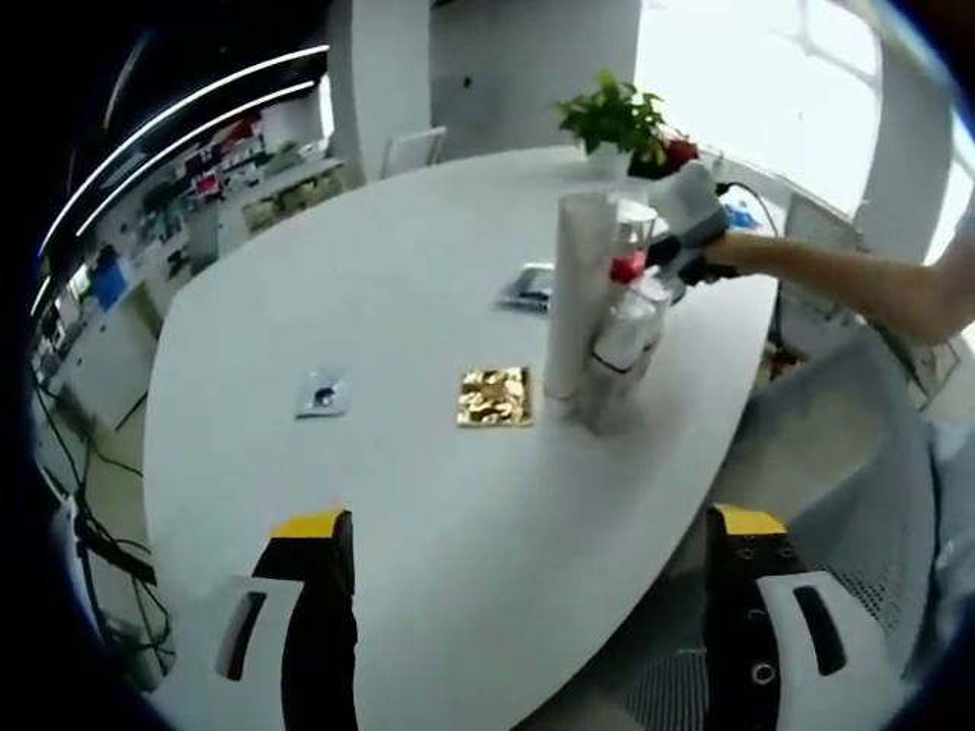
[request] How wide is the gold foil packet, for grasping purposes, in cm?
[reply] about 6.4cm
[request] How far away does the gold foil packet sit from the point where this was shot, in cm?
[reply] about 28.6cm
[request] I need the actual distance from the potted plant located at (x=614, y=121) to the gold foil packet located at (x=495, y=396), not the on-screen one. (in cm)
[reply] about 90.8cm
